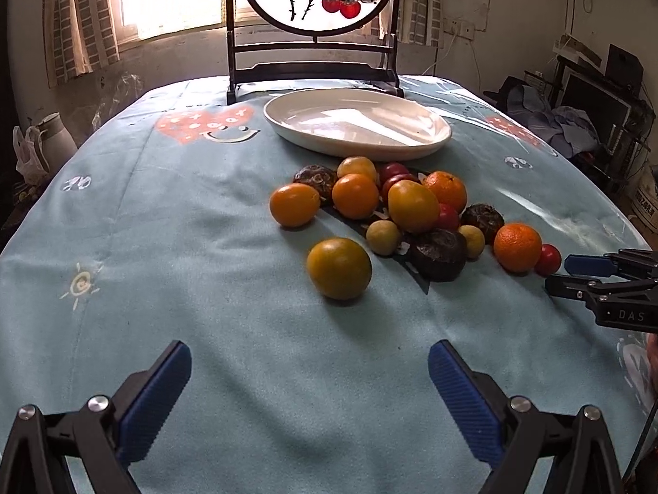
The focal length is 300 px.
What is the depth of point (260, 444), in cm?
12.2
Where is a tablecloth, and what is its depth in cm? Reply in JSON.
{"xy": [165, 251], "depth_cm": 21.2}
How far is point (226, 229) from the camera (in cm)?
23.2
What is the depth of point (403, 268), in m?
0.207
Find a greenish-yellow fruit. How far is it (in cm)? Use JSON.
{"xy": [339, 268], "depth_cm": 17.0}
